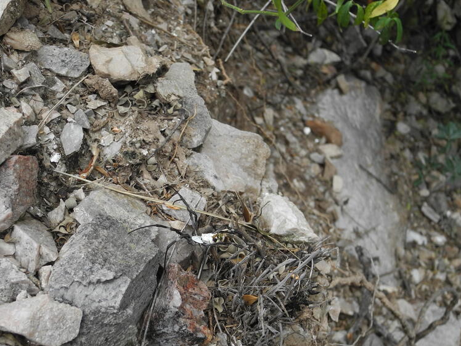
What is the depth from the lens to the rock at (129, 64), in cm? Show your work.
Edges: (90, 62), (161, 63)
Physical size across the view ≈ 10.3 cm
Apparent size = √((161 - 90)² + (63 - 62)²) = 71 px
Focal length ≈ 510 px
Depth = focal length · physical size / apparent size = 510 · 10.3 / 71 = 74.0 cm
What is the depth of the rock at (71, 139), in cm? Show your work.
Edges: (71, 122), (71, 154)
Physical size across the view ≈ 4.3 cm
Apparent size = 154 - 122 = 32 px
Depth = focal length · physical size / apparent size = 510 · 4.3 / 32 = 68.5 cm
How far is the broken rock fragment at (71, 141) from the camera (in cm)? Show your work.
Edges: (71, 122), (71, 154)
Physical size across the view ≈ 4.3 cm
Apparent size = 154 - 122 = 32 px
Depth = focal length · physical size / apparent size = 510 · 4.3 / 32 = 68.5 cm
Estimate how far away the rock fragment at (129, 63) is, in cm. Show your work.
Edges: (90, 63), (161, 65)
Physical size across the view ≈ 10.3 cm
Apparent size = √((161 - 90)² + (65 - 63)²) = 71 px
Depth = focal length · physical size / apparent size = 510 · 10.3 / 71 = 74.0 cm
